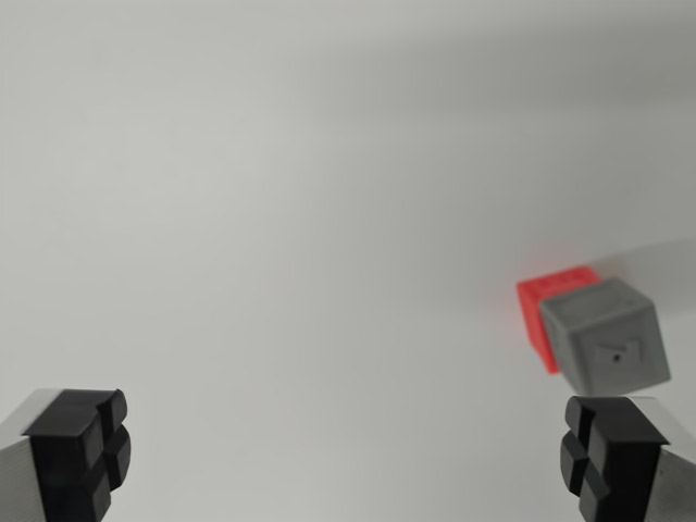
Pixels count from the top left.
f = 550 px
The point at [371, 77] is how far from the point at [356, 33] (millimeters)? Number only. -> 32
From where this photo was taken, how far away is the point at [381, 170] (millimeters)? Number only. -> 418
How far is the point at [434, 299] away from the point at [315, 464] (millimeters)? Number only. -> 187
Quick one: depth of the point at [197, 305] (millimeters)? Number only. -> 454
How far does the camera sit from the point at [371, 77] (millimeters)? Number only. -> 400
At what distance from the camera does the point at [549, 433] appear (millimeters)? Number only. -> 477
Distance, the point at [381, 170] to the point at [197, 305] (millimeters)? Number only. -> 187
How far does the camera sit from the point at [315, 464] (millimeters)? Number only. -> 494
